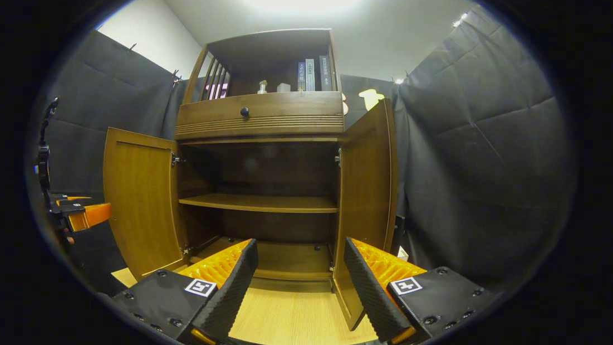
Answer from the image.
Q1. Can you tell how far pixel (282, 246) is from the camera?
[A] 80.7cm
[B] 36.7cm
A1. A

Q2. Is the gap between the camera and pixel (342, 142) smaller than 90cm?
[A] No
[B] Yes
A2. B

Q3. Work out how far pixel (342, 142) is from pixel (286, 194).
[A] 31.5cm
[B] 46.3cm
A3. B

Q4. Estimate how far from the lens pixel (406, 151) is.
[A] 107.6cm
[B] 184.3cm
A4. A

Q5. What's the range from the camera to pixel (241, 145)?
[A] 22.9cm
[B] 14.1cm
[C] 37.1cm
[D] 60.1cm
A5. D

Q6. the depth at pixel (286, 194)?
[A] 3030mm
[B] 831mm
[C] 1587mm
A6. B

